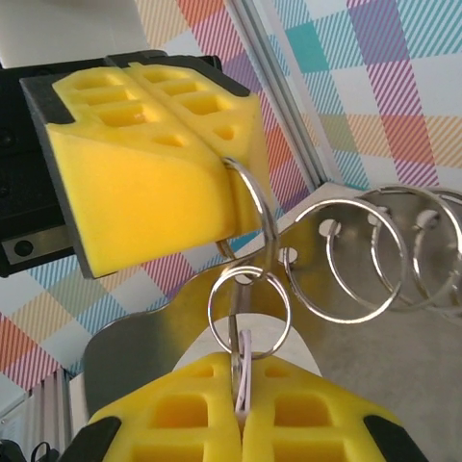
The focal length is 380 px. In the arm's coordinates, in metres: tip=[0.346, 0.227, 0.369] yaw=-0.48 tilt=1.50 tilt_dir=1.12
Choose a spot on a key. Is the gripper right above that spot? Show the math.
Key: at (241, 386)
Going straight down, the gripper lands at: (240, 374)
Offset right in the picture ~ 0.007 m
Offset up in the picture ~ -0.016 m
Picture right, in the arm's axes = (cos(yaw), sin(yaw)) = (cos(-0.48), sin(-0.48)) = (0.887, -0.462)
Picture up, in the arm's axes = (-sin(yaw), cos(yaw)) = (0.462, 0.887)
Move = offset right * picture right + offset up * picture up = 0.007 * (0.887, -0.462) + (-0.016) * (0.462, 0.887) = (-0.001, -0.017) m
Target = tip + move = (0.346, 0.227) + (-0.001, -0.017) = (0.345, 0.210) m
Distance to move = sqrt((-0.001)**2 + (-0.017)**2) = 0.017 m
Lined up (within 0.02 m)? 0.017 < 0.02, so yes
